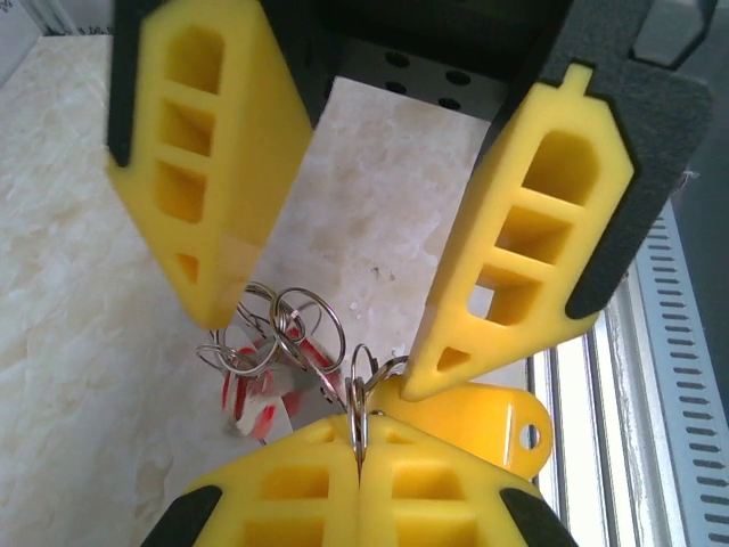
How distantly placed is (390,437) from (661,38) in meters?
0.077

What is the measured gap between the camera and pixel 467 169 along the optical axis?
1.488 ft

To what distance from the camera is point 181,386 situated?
0.374 metres

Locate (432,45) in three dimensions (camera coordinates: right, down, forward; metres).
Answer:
(0.018, -0.056, 0.107)

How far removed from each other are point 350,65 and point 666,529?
1.112ft

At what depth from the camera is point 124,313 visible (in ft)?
1.367

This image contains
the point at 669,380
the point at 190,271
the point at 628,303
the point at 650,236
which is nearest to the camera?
the point at 190,271

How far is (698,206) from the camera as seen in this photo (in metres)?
0.399

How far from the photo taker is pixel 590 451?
1.025 ft

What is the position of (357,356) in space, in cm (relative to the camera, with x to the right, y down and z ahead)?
(0.0, 6.4, 36.6)

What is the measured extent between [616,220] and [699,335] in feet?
1.161

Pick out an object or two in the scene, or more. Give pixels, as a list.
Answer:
- yellow key (484,417)
- keyring (287,328)
- red-and-white tag (257,394)

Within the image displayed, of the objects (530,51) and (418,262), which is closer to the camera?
(530,51)

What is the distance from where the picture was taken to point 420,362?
8.5 centimetres

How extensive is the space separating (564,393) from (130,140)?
1.115ft

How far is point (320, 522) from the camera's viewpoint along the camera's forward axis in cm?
5.8

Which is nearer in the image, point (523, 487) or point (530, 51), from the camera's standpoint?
point (523, 487)

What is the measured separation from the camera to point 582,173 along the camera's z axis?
2.95 inches
